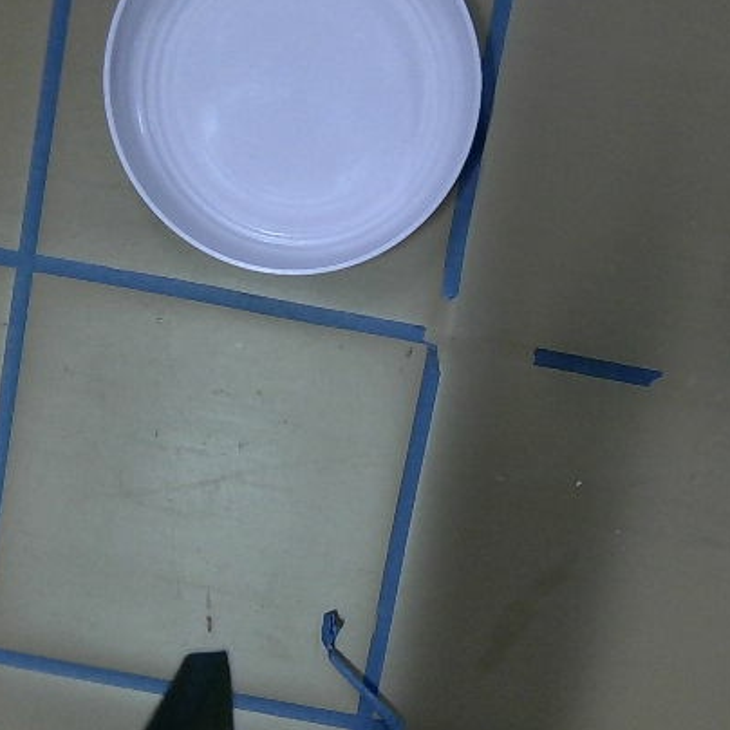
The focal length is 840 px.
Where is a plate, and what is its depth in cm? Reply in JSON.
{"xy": [291, 60], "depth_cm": 46.0}
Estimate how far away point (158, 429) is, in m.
0.492
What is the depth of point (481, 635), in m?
0.505
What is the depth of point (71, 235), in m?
0.479
